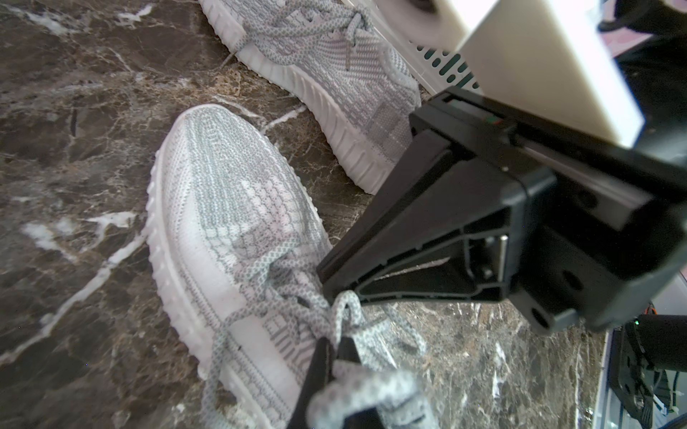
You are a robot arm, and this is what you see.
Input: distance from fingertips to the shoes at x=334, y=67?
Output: roughly 0.16 meters
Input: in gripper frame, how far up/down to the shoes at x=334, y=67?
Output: up: 0.10 meters
